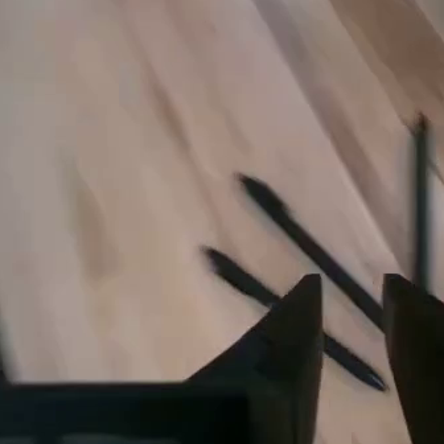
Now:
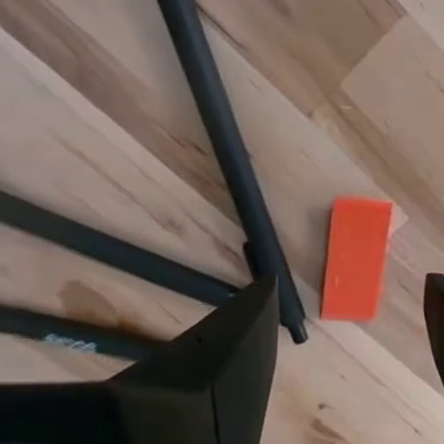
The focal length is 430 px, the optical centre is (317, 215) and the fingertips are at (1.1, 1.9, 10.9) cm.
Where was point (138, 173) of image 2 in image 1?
[368, 237]
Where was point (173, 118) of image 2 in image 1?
[400, 214]
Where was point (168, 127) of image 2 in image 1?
[395, 218]
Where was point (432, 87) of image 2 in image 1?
out of view
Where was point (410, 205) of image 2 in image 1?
out of view
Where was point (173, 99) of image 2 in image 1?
[404, 206]
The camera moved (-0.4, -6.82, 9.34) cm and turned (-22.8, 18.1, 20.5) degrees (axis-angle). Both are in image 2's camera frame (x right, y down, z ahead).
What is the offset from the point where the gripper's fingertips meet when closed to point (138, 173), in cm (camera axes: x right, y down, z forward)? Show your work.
Match in image 1: (368, 237)
Lens distortion: small
With the camera's turn undone = (368, 237) rotated by (22.8, -18.1, -20.5) degrees = (203, 66)
Parallax in y = 66 - 173 = -107 px
Pixels from centre = 66 - 215 = -149 px
Depth = (focal length * move down - pixels from centre * move ahead) / parallax = (430 * (-6.82) - (-149) * 9.34) / (-107) = (-2932.6 - (-1391.66)) / (-107) = -1540.94 / (-107) = 14.4 cm
Right of the camera = (x - centre x) * depth / focal length = (138 - 317) * 14.4 / 430 = -6.0 cm
Down from the camera = (y - centre y) * depth / focal length = (173 - 215) * 14.4 / 430 = -1.4 cm
Offset = (right, down, depth) - fingertips = (-6.0, -1.4, 14.4) - (1.1, 1.9, 10.9) = (-7.1, -3.3, 3.5) cm
Between the fingers? no
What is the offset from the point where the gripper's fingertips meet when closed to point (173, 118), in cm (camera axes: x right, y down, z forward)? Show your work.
Match in image 1: (400, 214)
Lens distortion: small
With the camera's turn undone = (400, 214) rotated by (22.8, -18.1, -20.5) degrees = (226, 29)
Parallax in y = 29 - 118 = -89 px
Pixels from centre = 29 - 215 = -186 px
Depth = (focal length * move down - pixels from centre * move ahead) / parallax = (430 * (-6.82) - (-186) * 9.34) / (-89) = (-2932.6 - (-1737.24)) / (-89) = -1195.36 / (-89) = 13.4 cm
Right of the camera = (x - centre x) * depth / focal length = (173 - 317) * 13.4 / 430 = -4.5 cm
Down from the camera = (y - centre y) * depth / focal length = (118 - 215) * 13.4 / 430 = -3.0 cm
Offset = (right, down, depth) - fingertips = (-4.5, -3.0, 13.4) - (1.1, 1.9, 10.9) = (-5.6, -4.9, 2.5) cm
Between the fingers? no
